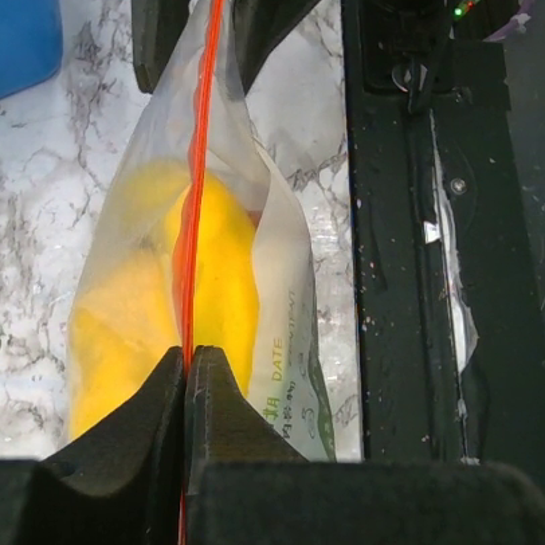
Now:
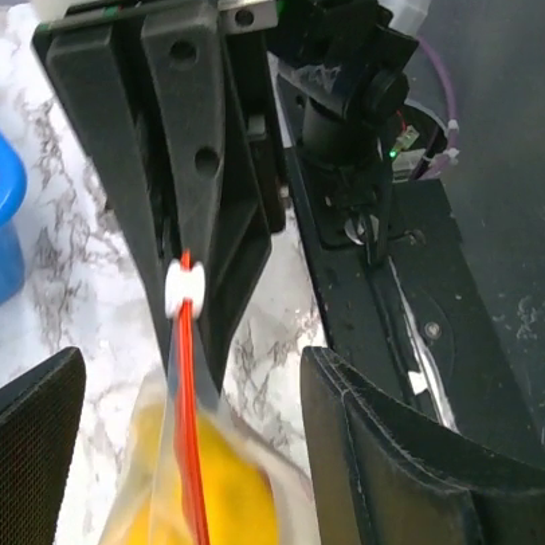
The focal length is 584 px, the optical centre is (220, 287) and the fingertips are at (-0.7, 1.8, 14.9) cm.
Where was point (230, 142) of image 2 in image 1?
out of view
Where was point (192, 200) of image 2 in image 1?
out of view
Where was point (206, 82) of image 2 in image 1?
out of view
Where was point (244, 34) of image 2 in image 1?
out of view
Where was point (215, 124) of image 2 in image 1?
out of view
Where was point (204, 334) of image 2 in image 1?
[240, 28]
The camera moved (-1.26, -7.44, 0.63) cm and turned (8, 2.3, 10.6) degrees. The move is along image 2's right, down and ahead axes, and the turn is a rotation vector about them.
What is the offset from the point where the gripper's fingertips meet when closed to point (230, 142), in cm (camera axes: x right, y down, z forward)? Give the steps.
Same point in image 1: out of view, so can't triangulate
Estimated depth ≈ 19.8 cm
Right of the camera = (x - centre x) × depth / focal length = (230 - 220) × 19.8 / 584 = 0.3 cm
Down from the camera = (y - centre y) × depth / focal length = (142 - 287) × 19.8 / 584 = -4.9 cm
Offset = (right, down, depth) - fingertips = (0.3, -4.9, 19.8) - (-0.7, 1.8, 14.9) = (1.0, -6.7, 4.9) cm
If I closed now, would that point be between the fingertips? no
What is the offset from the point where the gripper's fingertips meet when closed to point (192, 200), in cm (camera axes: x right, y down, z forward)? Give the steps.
Same point in image 1: out of view, so can't triangulate
Estimated depth ≈ 18.5 cm
Right of the camera = (x - centre x) × depth / focal length = (192 - 220) × 18.5 / 584 = -0.9 cm
Down from the camera = (y - centre y) × depth / focal length = (200 - 287) × 18.5 / 584 = -2.8 cm
Offset = (right, down, depth) - fingertips = (-0.9, -2.8, 18.5) - (-0.7, 1.8, 14.9) = (-0.2, -4.6, 3.6) cm
If I closed now, would that point be between the fingertips? no
